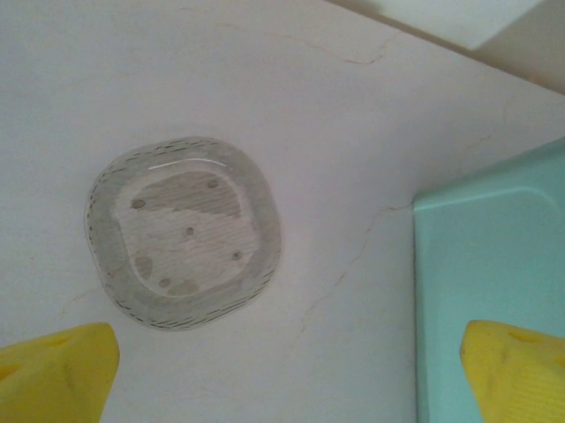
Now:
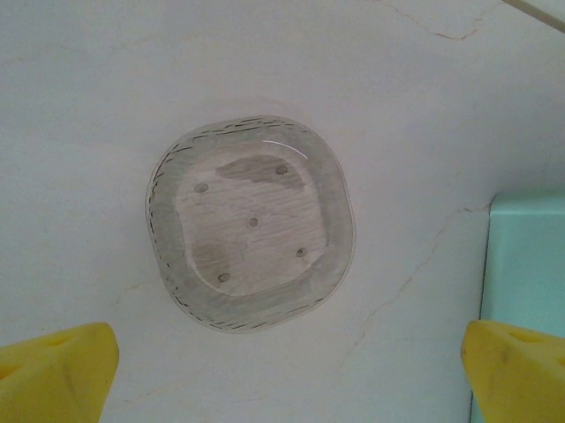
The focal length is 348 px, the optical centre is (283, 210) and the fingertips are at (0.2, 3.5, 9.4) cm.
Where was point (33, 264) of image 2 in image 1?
out of view
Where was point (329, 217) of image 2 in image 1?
[260, 222]
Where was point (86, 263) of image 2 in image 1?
[30, 279]
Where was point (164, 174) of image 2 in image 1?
[101, 194]
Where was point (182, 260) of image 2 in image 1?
[123, 269]
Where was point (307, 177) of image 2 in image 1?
[237, 188]
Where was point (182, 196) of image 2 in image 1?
[120, 213]
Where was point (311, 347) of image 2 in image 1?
[252, 341]
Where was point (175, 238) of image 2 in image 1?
[115, 250]
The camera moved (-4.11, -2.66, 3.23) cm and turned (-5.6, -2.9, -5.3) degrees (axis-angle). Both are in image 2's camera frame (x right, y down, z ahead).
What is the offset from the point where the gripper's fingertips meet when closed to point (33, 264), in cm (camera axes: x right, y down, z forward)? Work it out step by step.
In image 1: out of view, so can't triangulate
Depth by eye: about 20.8 cm
Right of the camera: about -15.1 cm
Down from the camera: about 3.3 cm
Offset = (right, down, depth) - fingertips = (-15.1, 3.3, 20.8) - (0.2, 3.5, 9.4) = (-15.3, -0.2, 11.4) cm
Between the fingers? no
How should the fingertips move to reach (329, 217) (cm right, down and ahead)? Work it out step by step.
In image 1: (260, 222)
Lens distortion: small
Corrected for the turn = (260, 222) rotated by (5.6, 2.9, 5.3) degrees = (278, 187)
Shift in x = 278 - 329 = -51 px
Pixels from centre = 278 - 283 = -5 px
Depth = (focal length * move right - pixels from centre * move ahead) / shift = (348 * (-4.11) - (-5) * 3.23) / (-51) = (-1430.28 - (-16.15)) / (-51) = -1414.13 / (-51) = 27.7 cm
Right of the camera = (x - centre x) * depth / focal length = (329 - 283) * 27.7 / 348 = 3.7 cm
Down from the camera = (y - centre y) * depth / focal length = (217 - 210) * 27.7 / 348 = 0.6 cm
Offset = (right, down, depth) - fingertips = (3.7, 0.6, 27.7) - (0.2, 3.5, 9.4) = (3.5, -2.9, 18.3) cm
Between the fingers? no
